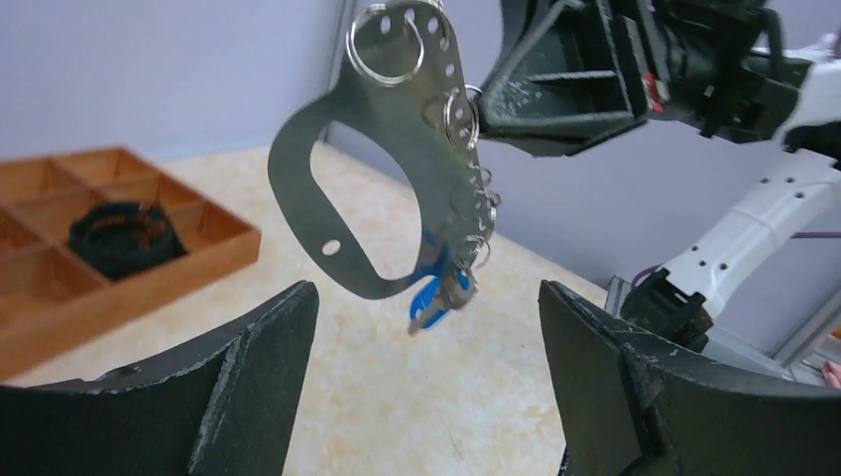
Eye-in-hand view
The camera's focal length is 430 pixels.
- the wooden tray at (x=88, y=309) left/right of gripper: left
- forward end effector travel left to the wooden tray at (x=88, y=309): 0.10 m
